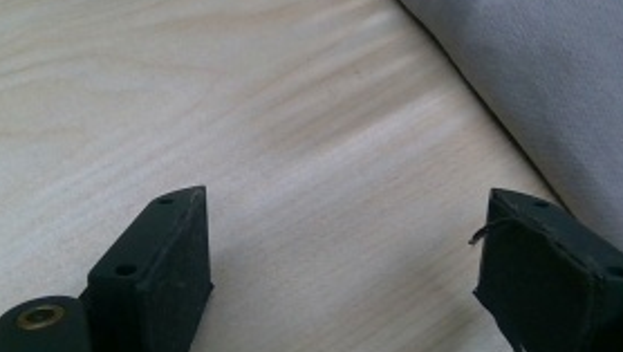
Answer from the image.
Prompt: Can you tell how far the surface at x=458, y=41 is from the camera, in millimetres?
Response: About 138 mm.

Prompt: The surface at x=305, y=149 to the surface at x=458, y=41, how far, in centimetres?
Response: About 5.3 cm.

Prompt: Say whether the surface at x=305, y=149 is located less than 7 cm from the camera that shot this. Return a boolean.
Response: False

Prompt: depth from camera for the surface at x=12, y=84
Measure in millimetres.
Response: About 128 mm.

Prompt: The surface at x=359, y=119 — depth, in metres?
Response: About 0.133 m.

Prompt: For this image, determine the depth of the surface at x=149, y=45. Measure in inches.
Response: About 5.5 in.

